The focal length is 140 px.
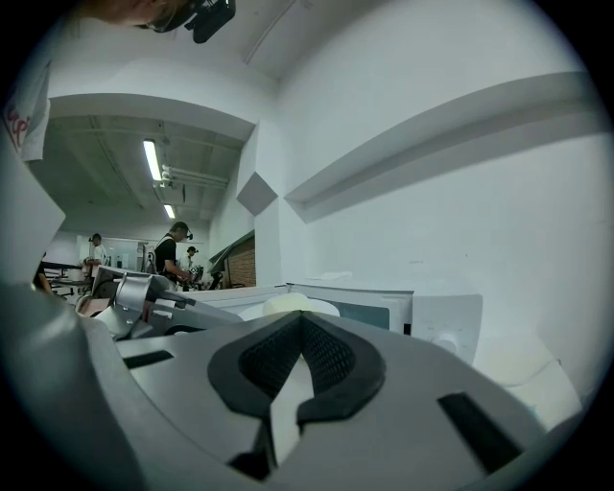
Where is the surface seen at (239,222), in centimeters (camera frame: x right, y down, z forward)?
(-88.8, -24.4, 184.2)

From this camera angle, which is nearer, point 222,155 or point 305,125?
point 305,125

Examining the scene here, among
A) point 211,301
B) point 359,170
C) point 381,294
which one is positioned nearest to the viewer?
point 381,294

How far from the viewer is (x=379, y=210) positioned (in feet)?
1.893

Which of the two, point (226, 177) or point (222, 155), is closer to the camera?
point (222, 155)

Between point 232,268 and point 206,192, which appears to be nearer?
point 232,268

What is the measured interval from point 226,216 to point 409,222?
9.300ft

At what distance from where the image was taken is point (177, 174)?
6.985 feet

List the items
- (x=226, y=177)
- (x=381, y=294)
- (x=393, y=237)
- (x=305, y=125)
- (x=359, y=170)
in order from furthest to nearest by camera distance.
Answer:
(x=226, y=177)
(x=305, y=125)
(x=359, y=170)
(x=393, y=237)
(x=381, y=294)

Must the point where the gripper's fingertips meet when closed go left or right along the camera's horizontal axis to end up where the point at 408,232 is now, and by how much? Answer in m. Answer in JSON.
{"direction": "right", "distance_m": 0.404}

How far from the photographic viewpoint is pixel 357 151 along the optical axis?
1.661ft

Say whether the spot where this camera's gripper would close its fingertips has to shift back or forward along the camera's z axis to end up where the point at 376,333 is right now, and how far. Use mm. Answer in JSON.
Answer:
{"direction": "back", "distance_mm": 35}

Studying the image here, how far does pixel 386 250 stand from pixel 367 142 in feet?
1.420

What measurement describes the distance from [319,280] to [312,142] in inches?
27.59

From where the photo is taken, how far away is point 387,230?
0.551 meters

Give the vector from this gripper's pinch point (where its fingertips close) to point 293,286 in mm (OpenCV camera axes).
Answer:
(-30, 86, 323)

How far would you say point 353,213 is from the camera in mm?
678

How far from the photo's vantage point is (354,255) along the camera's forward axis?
0.667 m

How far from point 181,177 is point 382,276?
3598 millimetres

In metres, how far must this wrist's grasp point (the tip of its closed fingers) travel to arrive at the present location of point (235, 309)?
0.318

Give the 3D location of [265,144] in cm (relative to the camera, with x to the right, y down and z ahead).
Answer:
(-27.4, -66.7, 86.7)

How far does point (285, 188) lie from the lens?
0.861 metres

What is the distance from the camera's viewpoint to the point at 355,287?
280mm

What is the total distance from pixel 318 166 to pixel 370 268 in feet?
1.744

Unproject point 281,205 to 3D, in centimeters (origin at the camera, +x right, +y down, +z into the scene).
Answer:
(-14.4, -21.6, 85.9)

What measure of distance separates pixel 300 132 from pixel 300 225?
597mm

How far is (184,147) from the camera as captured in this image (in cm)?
195.4
